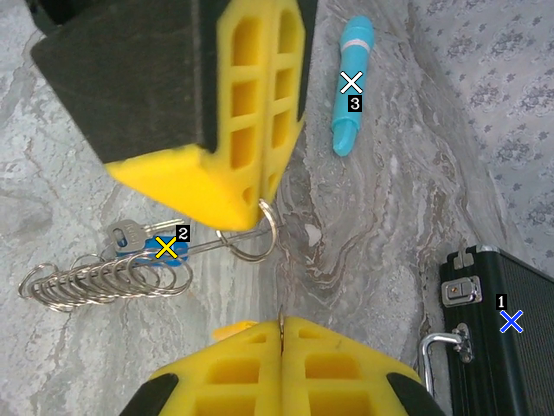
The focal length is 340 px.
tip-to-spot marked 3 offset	87 mm to the right; 36 mm up; 357 mm forward
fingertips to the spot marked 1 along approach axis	160 mm
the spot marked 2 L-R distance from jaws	75 mm to the left
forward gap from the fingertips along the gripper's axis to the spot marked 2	123 mm
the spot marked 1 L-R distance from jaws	211 mm to the right
